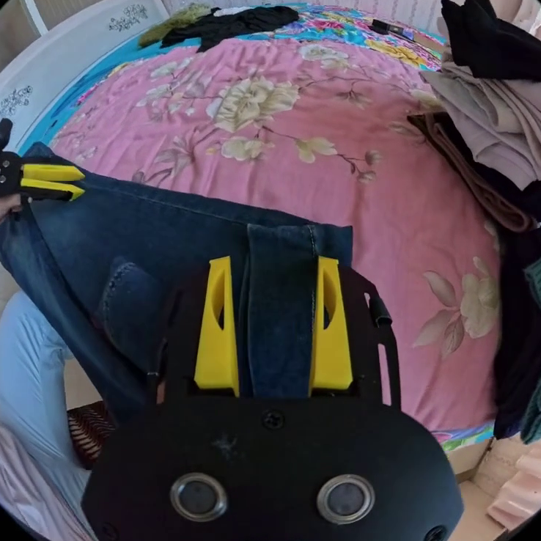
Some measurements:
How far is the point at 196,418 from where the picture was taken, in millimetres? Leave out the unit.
46
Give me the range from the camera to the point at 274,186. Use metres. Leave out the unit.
0.229
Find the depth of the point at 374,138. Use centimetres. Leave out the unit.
24.3
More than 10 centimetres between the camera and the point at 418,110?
Yes.
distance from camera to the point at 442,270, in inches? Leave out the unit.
7.5
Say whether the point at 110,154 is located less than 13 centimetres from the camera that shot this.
No.
